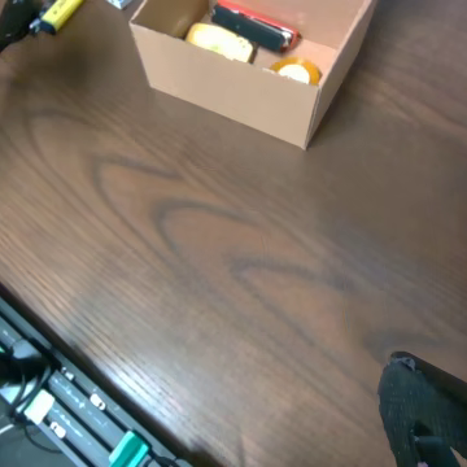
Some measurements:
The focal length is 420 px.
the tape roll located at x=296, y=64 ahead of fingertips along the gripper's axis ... 40.3 cm
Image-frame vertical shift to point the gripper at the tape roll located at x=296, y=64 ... up
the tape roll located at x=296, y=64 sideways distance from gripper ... right by 12.7 cm
